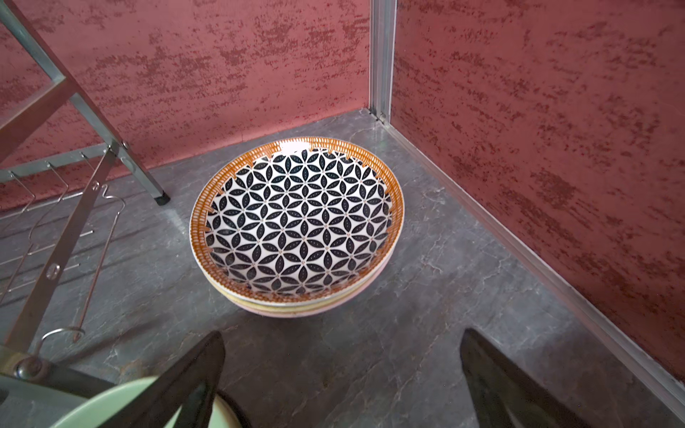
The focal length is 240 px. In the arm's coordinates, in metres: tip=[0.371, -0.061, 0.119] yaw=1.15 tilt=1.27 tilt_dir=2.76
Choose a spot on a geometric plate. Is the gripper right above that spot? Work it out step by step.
Geometric plate: pixel (297, 222)
Spot straight below the gripper: (354, 403)
Offset right in the picture ≈ -0.052 m
Offset up in the picture ≈ 0.144 m
Picture right, in the arm's axes = (cos(yaw), sin(yaw)) = (cos(1.15), sin(1.15)) = (0.408, 0.913)
Picture up, in the arm's axes = (-sin(yaw), cos(yaw)) = (-0.913, 0.408)
Move = offset right * picture right + offset up * picture up = -0.052 * (0.408, 0.913) + 0.144 * (-0.913, 0.408) = (-0.153, 0.011) m
New position = tip + move = (0.371, -0.061) + (-0.153, 0.011) = (0.218, -0.050) m
Length of the move = sqrt((-0.153)^2 + 0.011^2) = 0.153 m
Lined up (within 0.02 m)? 0.153 >= 0.02, so no
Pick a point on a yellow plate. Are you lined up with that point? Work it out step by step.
Yellow plate: pixel (268, 300)
Spot straight below the gripper: (354, 403)
Offset right in the picture ≈ -0.056 m
Offset up in the picture ≈ 0.048 m
Picture right, in the arm's axes = (cos(yaw), sin(yaw)) = (cos(1.15), sin(1.15)) = (0.408, 0.913)
Picture up, in the arm's axes = (-sin(yaw), cos(yaw)) = (-0.913, 0.408)
Move = offset right * picture right + offset up * picture up = -0.056 * (0.408, 0.913) + 0.048 * (-0.913, 0.408) = (-0.067, -0.032) m
New position = tip + move = (0.371, -0.061) + (-0.067, -0.032) = (0.304, -0.093) m
Length of the move = sqrt((-0.067)^2 + (-0.032)^2) = 0.074 m
Lined up (within 0.02 m)? 0.074 >= 0.02, so no
